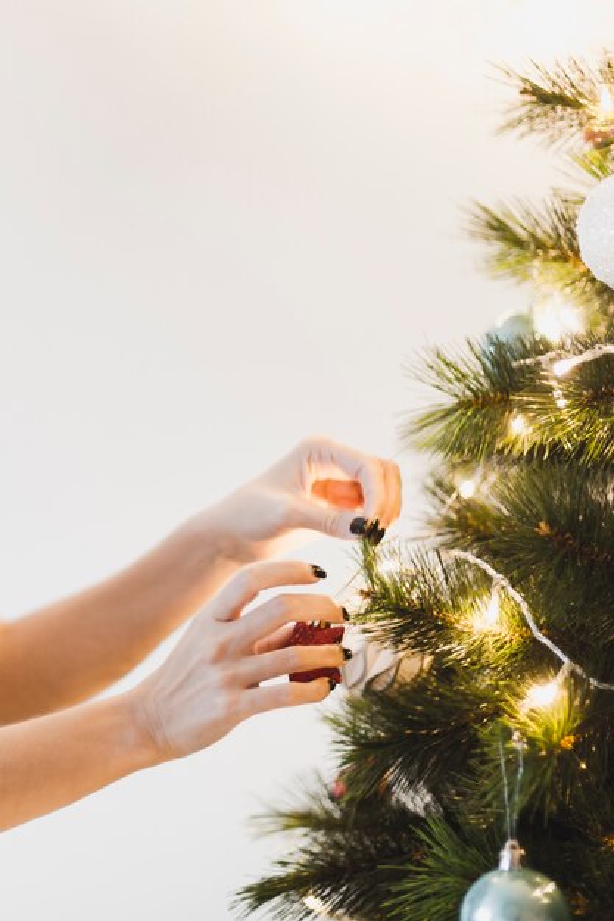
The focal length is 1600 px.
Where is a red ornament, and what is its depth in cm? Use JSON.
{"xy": [315, 640], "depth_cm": 123.2}
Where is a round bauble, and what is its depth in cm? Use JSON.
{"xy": [514, 898], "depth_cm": 99.2}
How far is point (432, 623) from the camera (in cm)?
118.4
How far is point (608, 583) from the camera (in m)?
1.19
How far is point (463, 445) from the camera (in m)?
1.29
